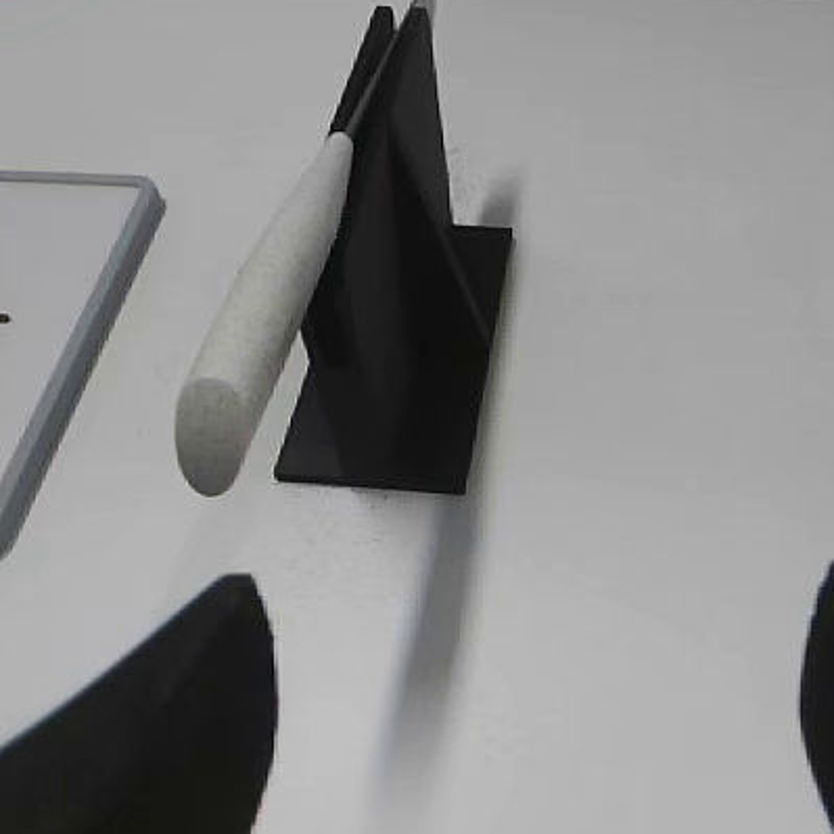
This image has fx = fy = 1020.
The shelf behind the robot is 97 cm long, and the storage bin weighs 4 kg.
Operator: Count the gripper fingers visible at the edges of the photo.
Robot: Two
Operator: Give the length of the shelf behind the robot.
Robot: 97 cm
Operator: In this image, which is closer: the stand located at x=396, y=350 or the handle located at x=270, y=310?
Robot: handle
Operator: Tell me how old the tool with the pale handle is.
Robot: The photo can't show how old the tool is.
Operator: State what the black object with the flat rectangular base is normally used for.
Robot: Holding a tool up
